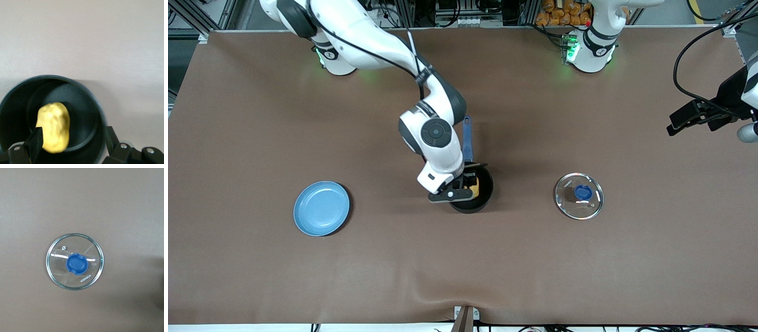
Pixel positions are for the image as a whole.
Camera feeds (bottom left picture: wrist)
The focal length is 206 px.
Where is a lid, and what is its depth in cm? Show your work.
Position in the image: (75, 261)
Edge pixels: (46, 261), (103, 261)
Span in the image = 103 - 46 = 57 px
Actual span: about 17.4 cm
Distance = focal length * actual span / span in the image = 206 * 17.4 / 57 = 62.9 cm
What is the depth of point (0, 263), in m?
0.62
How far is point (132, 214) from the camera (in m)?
0.61
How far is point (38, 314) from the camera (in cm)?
64.7
